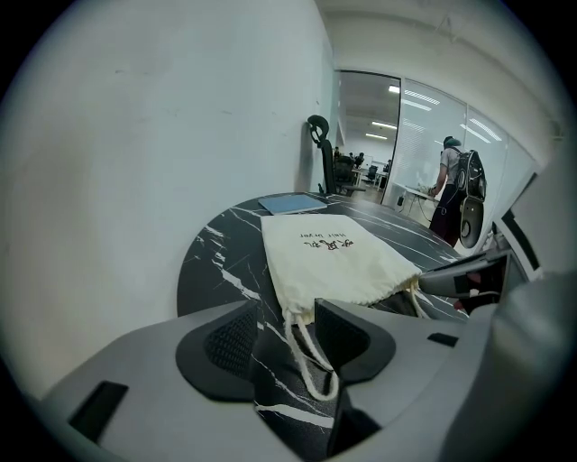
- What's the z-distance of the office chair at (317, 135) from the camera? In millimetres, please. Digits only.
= 860
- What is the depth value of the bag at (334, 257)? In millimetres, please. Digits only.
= 219
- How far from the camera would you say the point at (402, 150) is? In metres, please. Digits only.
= 1.434
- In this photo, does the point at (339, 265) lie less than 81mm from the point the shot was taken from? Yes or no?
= no
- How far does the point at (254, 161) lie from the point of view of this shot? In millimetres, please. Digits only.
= 478
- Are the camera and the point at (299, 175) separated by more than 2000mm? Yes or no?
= no
